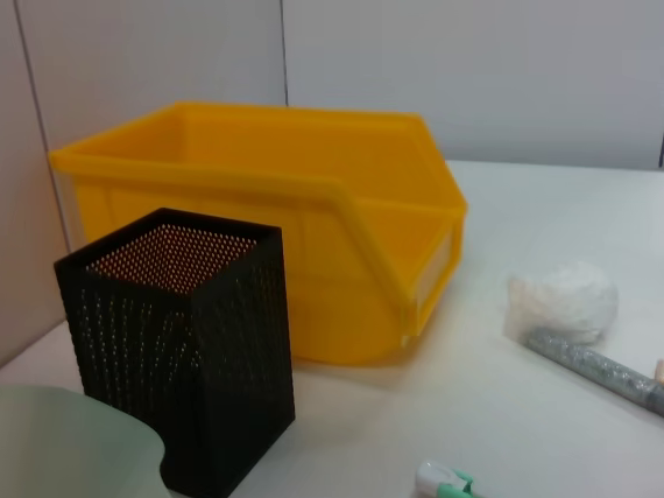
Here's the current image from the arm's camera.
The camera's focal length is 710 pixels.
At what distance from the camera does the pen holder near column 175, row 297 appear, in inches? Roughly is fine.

11 inches

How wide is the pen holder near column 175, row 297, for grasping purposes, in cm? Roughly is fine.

10 centimeters

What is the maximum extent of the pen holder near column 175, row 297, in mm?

135 millimeters

